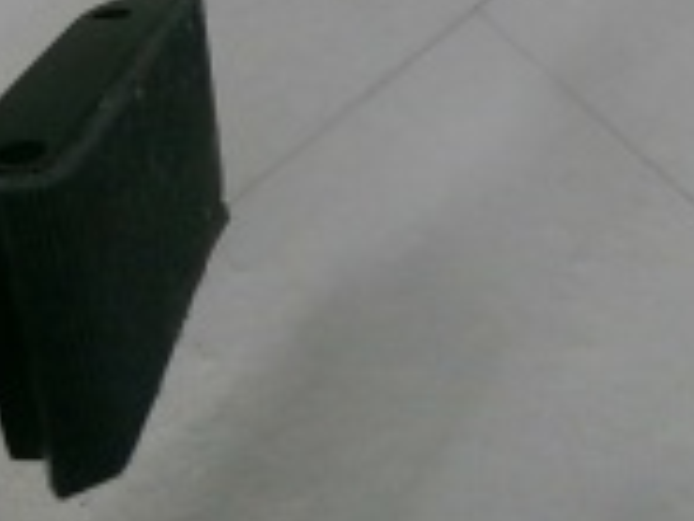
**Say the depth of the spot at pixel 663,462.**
It's about 5.3 inches away.

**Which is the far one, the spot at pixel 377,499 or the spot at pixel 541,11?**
The spot at pixel 541,11 is the more distant one.

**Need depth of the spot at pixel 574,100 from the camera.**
Roughly 6.0 inches from the viewpoint.

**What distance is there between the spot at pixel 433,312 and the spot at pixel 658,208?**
Estimated: 1.4 inches.

